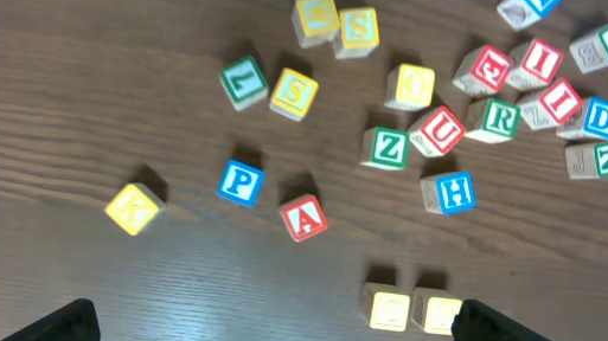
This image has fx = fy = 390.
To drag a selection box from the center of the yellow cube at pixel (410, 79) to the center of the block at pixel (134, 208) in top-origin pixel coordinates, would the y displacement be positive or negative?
Positive.
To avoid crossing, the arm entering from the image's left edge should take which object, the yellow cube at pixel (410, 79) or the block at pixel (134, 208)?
The block.
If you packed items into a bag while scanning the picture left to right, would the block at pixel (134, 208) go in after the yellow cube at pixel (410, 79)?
No.
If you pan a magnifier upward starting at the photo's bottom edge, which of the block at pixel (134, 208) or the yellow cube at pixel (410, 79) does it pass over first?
The block.
